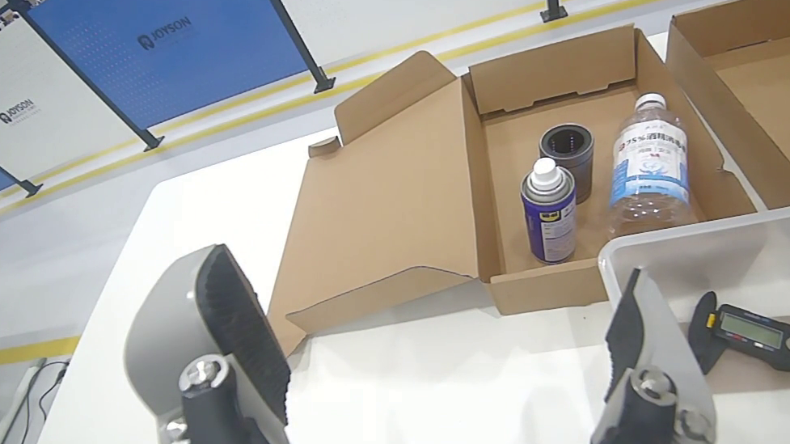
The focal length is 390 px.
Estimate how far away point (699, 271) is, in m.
0.30
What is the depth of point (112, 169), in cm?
290.2
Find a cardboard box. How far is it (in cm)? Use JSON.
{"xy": [410, 205], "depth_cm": 41.9}
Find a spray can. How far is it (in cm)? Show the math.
Location: (550, 196)
Endpoints: (525, 210), (575, 210)
Apparent size = 575 - 525 = 50 px
Physical size ≈ 4.1 cm
Distance from the camera = focal length · physical size / apparent size = 390 · 4.1 / 50 = 32.0 cm
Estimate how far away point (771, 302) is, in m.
0.30
